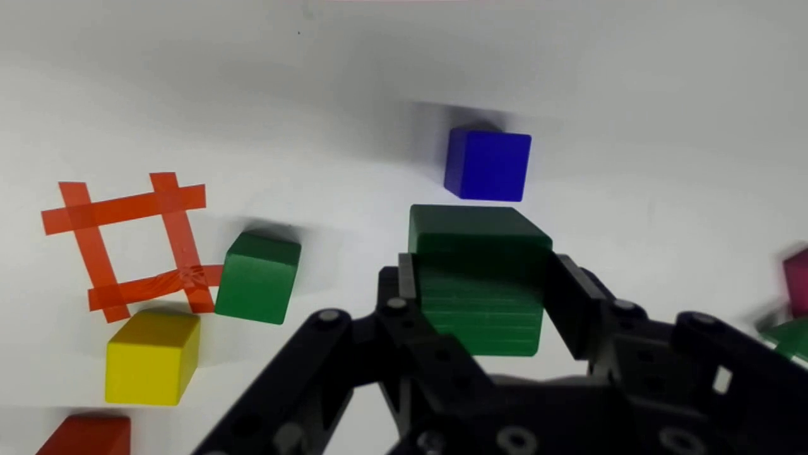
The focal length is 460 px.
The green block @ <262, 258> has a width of 5cm.
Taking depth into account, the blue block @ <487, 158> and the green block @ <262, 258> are 17cm apart.
